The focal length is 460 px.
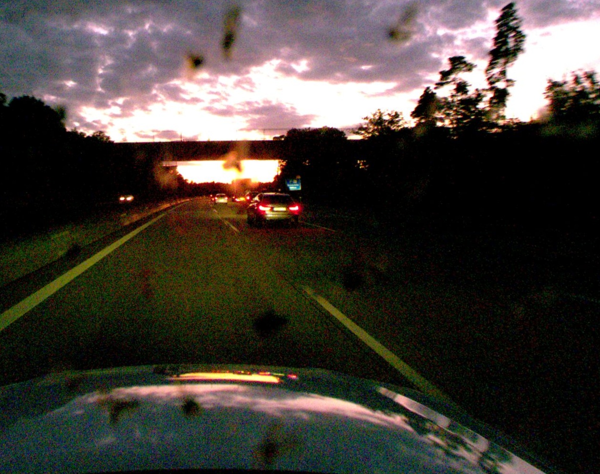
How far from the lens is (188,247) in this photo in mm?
11979

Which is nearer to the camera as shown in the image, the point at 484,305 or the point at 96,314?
the point at 96,314

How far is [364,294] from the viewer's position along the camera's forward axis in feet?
23.5

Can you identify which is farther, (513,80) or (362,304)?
(513,80)

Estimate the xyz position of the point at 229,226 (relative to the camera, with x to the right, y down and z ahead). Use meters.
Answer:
(-2.99, -0.43, 19.73)

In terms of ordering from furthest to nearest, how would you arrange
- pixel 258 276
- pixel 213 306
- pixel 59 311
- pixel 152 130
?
pixel 152 130 > pixel 258 276 > pixel 213 306 > pixel 59 311

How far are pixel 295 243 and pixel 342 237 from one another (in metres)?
2.25

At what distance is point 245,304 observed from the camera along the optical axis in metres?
6.20

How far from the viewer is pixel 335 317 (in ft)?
19.1

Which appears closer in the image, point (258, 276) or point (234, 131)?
point (258, 276)

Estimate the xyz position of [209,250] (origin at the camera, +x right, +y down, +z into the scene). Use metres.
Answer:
(-2.27, 0.35, 11.58)

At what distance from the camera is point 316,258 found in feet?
34.6

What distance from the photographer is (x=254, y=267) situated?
9126mm

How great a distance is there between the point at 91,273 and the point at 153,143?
3599 centimetres

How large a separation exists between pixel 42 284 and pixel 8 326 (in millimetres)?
2394

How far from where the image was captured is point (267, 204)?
18.5 metres

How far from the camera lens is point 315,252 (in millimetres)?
11766

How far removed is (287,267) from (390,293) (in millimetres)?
2470

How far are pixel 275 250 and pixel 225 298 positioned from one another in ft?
17.6

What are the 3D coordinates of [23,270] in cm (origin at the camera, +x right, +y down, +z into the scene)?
(-500, 67, 766)

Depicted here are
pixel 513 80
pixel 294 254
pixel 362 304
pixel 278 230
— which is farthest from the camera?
pixel 513 80

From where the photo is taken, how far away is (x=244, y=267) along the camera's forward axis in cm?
913

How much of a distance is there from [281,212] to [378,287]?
37.0 feet
